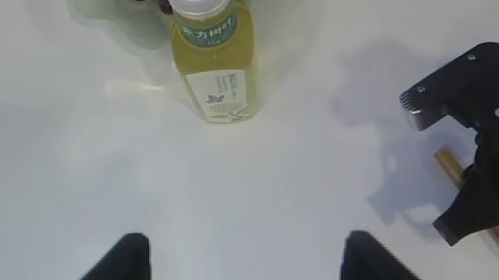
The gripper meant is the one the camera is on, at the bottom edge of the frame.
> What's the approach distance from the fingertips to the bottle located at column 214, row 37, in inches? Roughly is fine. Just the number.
10
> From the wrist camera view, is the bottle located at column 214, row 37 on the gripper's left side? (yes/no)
yes
